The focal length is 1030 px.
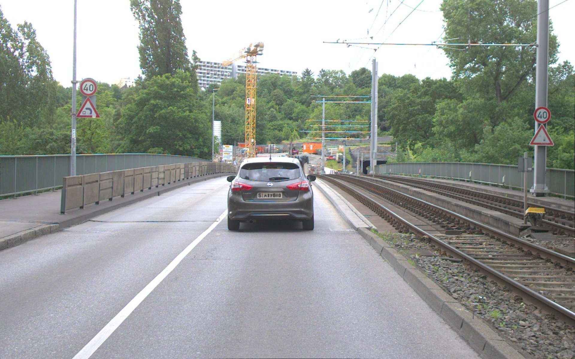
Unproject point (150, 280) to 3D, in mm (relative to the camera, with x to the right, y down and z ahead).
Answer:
(-1665, 1282, 12679)

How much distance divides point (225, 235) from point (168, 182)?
71.1 feet

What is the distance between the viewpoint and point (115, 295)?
11469 mm

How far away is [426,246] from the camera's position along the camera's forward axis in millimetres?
17697

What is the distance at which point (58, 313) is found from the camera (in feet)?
33.3

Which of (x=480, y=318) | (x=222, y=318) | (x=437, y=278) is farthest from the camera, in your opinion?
(x=437, y=278)

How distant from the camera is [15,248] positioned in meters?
17.1

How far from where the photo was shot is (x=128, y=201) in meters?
28.8

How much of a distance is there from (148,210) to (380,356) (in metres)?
19.5

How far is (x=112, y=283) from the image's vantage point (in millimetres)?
12428

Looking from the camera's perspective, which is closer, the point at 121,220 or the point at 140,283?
the point at 140,283

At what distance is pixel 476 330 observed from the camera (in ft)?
28.2

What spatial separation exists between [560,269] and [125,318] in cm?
778

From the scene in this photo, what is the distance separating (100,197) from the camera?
26096 millimetres

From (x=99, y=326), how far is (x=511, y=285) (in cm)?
544

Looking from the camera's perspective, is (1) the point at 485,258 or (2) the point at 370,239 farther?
(2) the point at 370,239

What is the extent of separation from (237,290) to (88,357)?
13.4ft

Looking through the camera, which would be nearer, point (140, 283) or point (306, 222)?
point (140, 283)

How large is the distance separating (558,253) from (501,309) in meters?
5.56

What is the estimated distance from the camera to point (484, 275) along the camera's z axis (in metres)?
13.7

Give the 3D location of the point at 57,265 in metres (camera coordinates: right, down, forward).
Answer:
(-3.21, 1.26, 14.46)

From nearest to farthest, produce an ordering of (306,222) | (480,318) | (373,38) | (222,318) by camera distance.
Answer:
(480,318), (222,318), (306,222), (373,38)

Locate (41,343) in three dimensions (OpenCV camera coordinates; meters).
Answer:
(-2.02, 1.37, 8.46)
